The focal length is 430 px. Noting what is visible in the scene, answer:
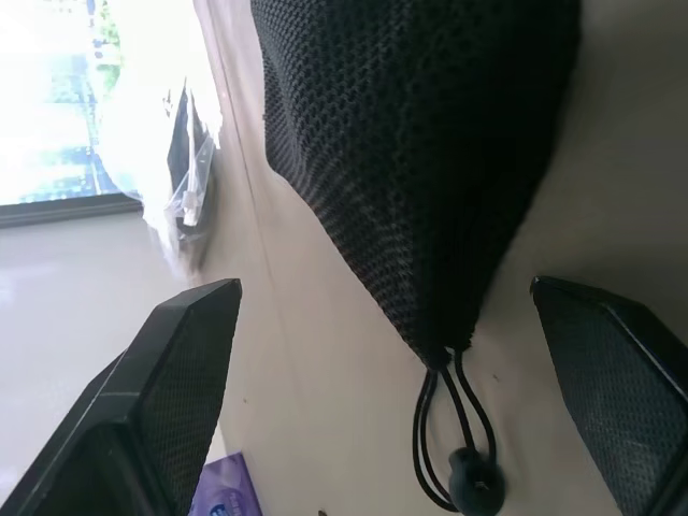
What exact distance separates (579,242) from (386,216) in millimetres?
40

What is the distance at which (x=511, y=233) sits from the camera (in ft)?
0.313

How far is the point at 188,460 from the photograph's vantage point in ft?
0.225

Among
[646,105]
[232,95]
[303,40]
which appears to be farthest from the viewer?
[232,95]

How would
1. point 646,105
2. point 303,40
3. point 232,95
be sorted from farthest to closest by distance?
point 232,95 → point 303,40 → point 646,105

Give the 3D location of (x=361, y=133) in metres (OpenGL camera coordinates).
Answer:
(0.004, 0.026, -0.088)

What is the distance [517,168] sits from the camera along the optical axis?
0.085m

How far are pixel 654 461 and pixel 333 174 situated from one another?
7.8cm

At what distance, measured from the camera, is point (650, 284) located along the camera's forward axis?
7.8 cm

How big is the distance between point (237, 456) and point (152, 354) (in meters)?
0.451

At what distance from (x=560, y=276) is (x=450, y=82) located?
48mm

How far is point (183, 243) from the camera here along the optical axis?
1.256 feet

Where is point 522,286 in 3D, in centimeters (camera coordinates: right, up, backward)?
(4.1, -0.6, -9.8)

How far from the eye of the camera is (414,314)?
3.90 inches

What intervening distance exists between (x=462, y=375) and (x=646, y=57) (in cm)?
8.3

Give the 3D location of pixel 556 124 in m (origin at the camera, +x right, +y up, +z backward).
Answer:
(0.042, 0.027, -0.083)

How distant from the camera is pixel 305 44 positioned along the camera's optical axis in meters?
0.096

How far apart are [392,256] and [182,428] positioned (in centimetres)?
5.5

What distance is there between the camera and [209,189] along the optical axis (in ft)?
1.050

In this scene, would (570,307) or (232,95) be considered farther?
(232,95)

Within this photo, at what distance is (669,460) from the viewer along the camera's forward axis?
2.41 inches

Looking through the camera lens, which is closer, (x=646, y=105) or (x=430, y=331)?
(x=646, y=105)
